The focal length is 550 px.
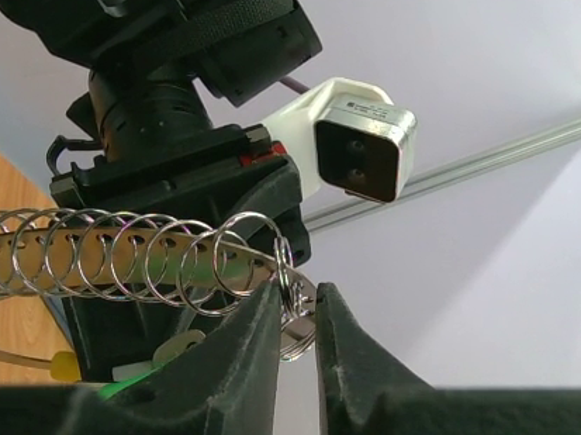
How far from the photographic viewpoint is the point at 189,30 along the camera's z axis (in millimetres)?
271

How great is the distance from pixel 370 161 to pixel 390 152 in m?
0.012

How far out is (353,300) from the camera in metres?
0.964

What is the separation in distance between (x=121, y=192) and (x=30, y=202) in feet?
2.045

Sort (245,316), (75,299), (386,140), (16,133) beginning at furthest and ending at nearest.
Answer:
(16,133)
(386,140)
(75,299)
(245,316)

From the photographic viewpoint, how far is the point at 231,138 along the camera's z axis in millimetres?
230

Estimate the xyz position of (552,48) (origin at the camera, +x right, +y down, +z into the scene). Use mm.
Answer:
(418, -270, 851)

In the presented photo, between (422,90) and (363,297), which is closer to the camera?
(422,90)

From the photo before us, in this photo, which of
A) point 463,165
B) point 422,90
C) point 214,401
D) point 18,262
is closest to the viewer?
point 214,401

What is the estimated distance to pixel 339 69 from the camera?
82.4 cm

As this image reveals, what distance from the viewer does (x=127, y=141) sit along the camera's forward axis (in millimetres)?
258

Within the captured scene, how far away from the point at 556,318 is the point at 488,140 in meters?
0.347

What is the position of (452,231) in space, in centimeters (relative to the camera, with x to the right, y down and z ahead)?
(29.4, 2.5, 98.1)

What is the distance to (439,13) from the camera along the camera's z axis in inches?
30.42

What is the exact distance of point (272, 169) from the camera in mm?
223

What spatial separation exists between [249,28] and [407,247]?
2.536 feet

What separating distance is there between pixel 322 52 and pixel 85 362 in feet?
2.235

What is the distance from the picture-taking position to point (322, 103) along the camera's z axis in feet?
0.814

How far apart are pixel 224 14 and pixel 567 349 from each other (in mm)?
764

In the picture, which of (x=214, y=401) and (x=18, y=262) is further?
(x=18, y=262)

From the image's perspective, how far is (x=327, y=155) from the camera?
0.253m

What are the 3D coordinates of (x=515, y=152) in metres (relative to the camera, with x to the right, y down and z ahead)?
(0.424, -0.122, 1.008)

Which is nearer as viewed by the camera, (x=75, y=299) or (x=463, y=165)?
(x=75, y=299)
